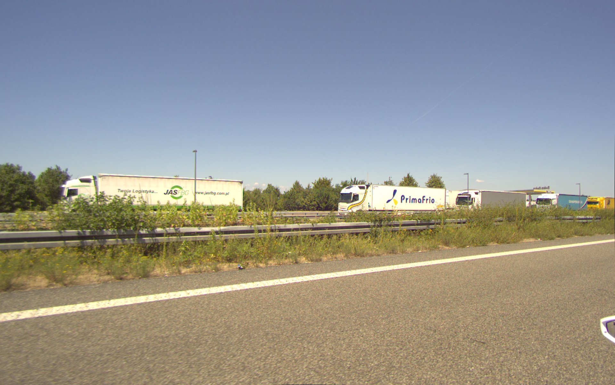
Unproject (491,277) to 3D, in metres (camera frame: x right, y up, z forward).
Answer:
(3.40, -1.48, 5.90)

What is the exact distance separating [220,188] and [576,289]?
32.9m

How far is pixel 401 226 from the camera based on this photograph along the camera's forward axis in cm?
986

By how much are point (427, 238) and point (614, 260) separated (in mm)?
4426

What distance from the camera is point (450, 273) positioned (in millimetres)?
6207

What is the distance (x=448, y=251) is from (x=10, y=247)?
9694mm

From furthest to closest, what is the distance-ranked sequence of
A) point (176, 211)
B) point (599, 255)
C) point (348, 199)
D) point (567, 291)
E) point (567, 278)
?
1. point (348, 199)
2. point (599, 255)
3. point (176, 211)
4. point (567, 278)
5. point (567, 291)

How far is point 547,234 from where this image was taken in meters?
12.8

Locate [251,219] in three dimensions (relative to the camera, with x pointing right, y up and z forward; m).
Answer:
(-1.43, -0.58, 7.75)

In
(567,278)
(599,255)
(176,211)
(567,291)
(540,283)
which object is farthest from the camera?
(599,255)

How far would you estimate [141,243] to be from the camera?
6832mm

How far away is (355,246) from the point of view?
26.5 feet

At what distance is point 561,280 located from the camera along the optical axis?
587cm

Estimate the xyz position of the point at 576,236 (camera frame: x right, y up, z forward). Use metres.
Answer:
(10.87, -1.63, 12.85)

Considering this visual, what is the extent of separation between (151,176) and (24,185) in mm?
13525

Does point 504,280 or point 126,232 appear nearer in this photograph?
point 504,280

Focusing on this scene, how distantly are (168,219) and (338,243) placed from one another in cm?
431

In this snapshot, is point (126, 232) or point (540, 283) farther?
point (126, 232)

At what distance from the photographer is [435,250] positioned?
8877 millimetres

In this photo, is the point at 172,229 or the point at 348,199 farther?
the point at 348,199

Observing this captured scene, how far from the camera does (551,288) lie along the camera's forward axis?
17.4 feet

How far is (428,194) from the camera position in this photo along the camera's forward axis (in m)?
42.5

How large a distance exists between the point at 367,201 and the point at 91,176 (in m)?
28.3
